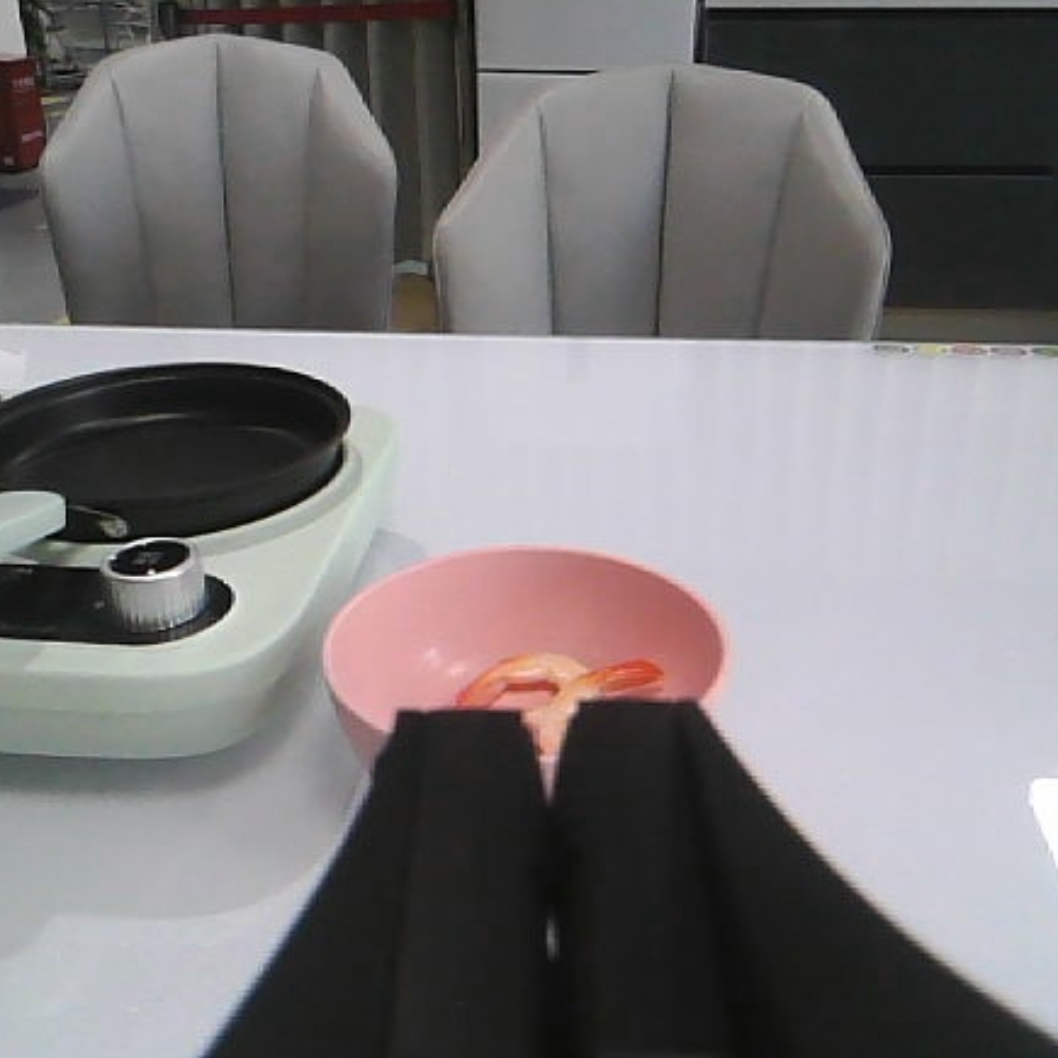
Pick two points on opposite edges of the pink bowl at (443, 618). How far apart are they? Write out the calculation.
Actual size ~ 13.3 cm
Edge pixels: (328, 674), (705, 603)
Size in the image = sqrt((705 - 328)**2 + (674 - 603)**2) = 384 px
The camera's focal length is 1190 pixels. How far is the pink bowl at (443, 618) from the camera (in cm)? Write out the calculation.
Depth = focal length * actual size / size in the image = 1190 * 13.3 / 384 = 41.2 cm
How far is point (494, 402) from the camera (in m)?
0.779
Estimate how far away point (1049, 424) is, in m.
0.737
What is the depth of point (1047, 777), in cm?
42.5
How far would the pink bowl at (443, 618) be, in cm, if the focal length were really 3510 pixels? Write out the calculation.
Depth = focal length * actual size / size in the image = 3510 * 13.3 / 384 = 121.6 cm
